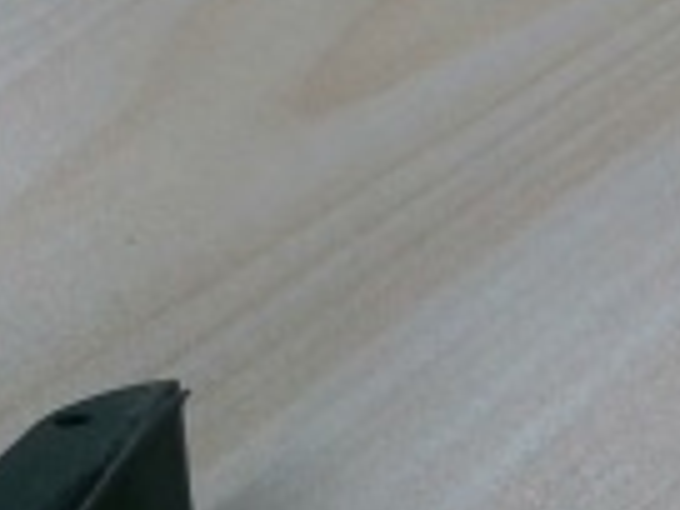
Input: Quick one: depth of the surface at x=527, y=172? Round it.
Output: 5 in
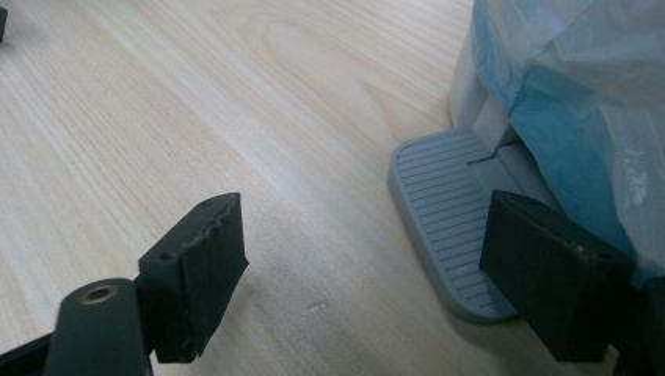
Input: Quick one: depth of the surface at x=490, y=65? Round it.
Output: 4 in
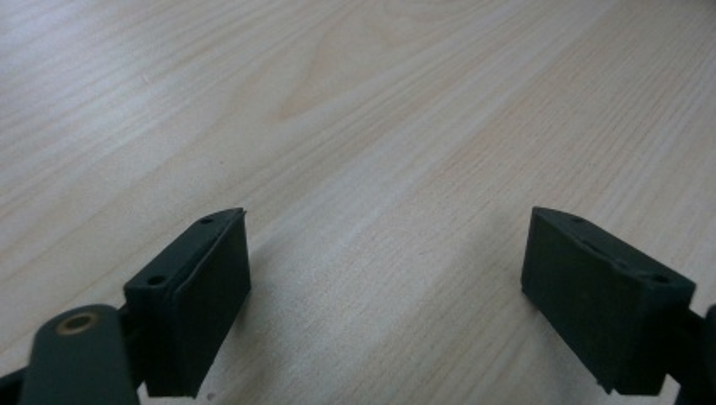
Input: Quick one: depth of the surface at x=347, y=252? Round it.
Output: 4 in
